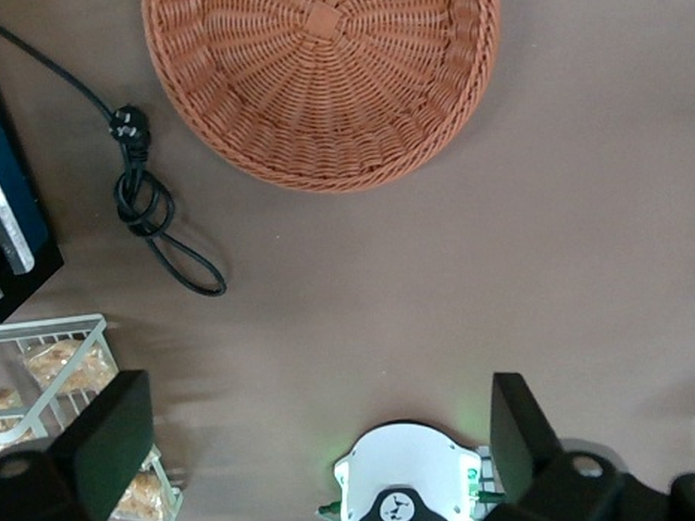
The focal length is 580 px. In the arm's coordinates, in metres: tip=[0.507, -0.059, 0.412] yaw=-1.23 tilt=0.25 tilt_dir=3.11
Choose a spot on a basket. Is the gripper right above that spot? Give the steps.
Basket: at (322, 6)
Going straight down, the gripper lands at: (392, 83)
Gap right in the image ≈ -0.061 m
Gap up in the image ≈ 0.067 m
Image right, in the arm's axes = (cos(yaw), sin(yaw)) = (cos(-1.23), sin(-1.23)) = (0.334, -0.942)
Image up, in the arm's axes = (-sin(yaw), cos(yaw)) = (0.942, 0.334)
Move = gap right × image right + gap up × image up = -0.061 × (0.334, -0.942) + 0.067 × (0.942, 0.334) = (0.043, 0.080) m
Goal = tip + move = (0.507, -0.059) + (0.043, 0.080) = (0.550, 0.021) m
Distance to move = √(0.043² + 0.080²) = 0.091 m
Lined up (within 0.02 m)? 0.091 ≥ 0.02, so no
